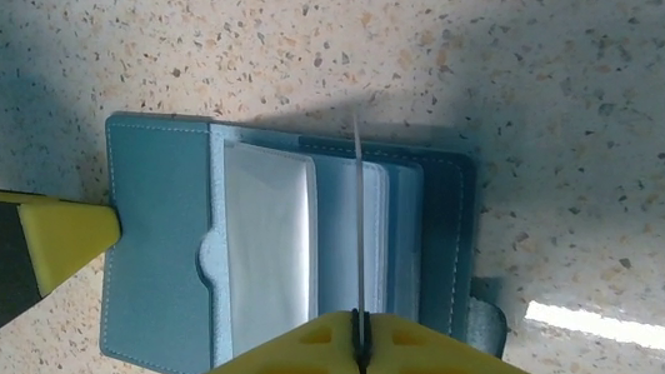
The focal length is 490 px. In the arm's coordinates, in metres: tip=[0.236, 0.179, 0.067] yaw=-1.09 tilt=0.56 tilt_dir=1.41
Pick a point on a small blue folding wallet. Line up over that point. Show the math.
Small blue folding wallet: pixel (235, 252)
Going straight down, the gripper lands at: (449, 253)
Offset right in the image ≈ -0.072 m
Offset up in the image ≈ -0.008 m
Image right, in the arm's axes = (cos(yaw), sin(yaw)) = (cos(-1.09), sin(-1.09)) = (0.462, -0.887)
Image up, in the arm's axes = (-sin(yaw), cos(yaw)) = (0.887, 0.462)
Move = offset right × image right + offset up × image up = -0.072 × (0.462, -0.887) + (-0.008) × (0.887, 0.462) = (-0.040, 0.060) m
New position = tip + move = (0.236, 0.179) + (-0.040, 0.060) = (0.196, 0.239) m
Distance to move = √((-0.040)² + 0.060²) = 0.072 m
Lined up to begin with (within 0.02 m)? 0.072 ≥ 0.02, so no
